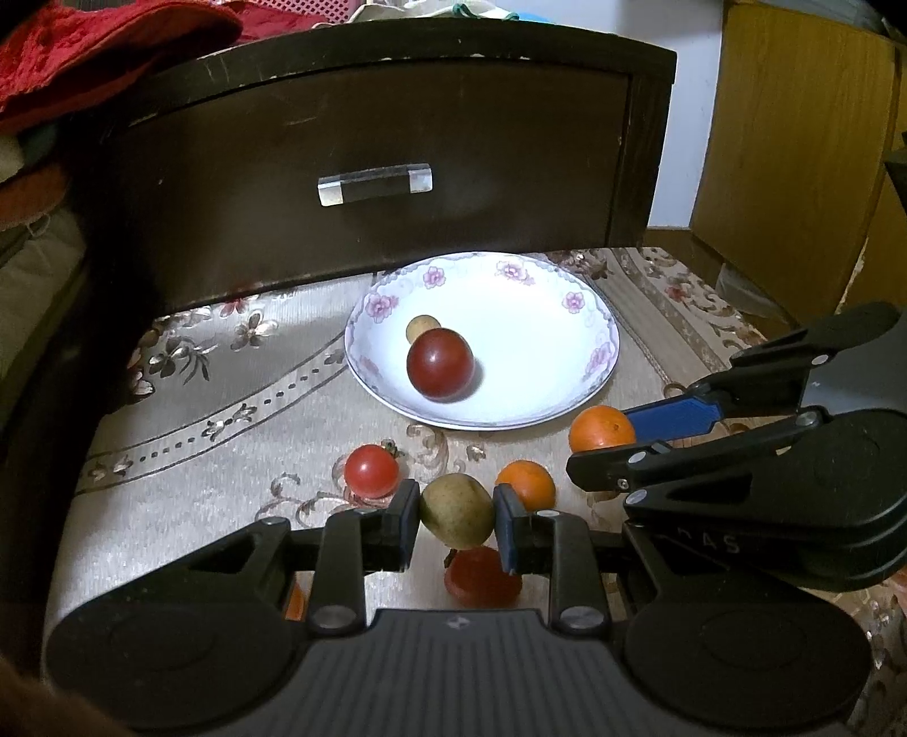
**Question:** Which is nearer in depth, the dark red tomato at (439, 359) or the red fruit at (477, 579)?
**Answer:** the red fruit

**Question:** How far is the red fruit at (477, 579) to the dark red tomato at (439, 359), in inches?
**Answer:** 4.8 in

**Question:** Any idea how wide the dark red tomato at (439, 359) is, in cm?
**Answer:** 3.9 cm

